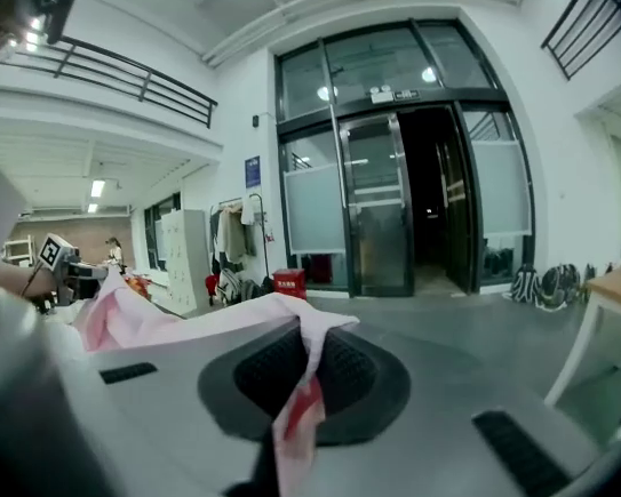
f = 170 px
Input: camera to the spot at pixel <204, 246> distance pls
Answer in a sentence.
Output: From where the picture was taken, the spot at pixel <204, 246> is about 2.85 m away.
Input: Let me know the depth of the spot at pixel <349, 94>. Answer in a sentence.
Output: Measured from the camera, the spot at pixel <349, 94> is 1.95 m away.
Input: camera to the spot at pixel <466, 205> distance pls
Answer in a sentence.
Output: The camera's distance to the spot at pixel <466, 205> comes out to 1.64 m.
